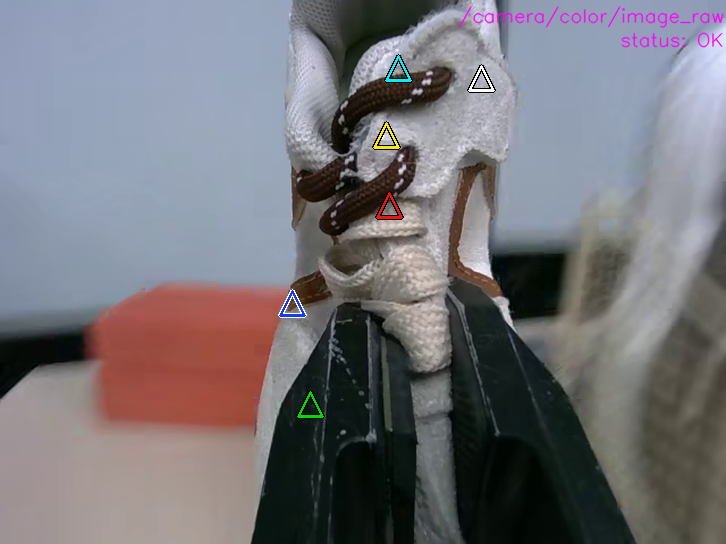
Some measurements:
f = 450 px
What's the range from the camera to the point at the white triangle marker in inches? 3.4
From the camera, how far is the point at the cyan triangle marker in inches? 3.2
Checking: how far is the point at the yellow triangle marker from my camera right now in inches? 3.1
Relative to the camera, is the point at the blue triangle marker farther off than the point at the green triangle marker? yep
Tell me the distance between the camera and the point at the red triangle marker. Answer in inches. 3.2
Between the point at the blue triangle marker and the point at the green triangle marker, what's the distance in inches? 1.7
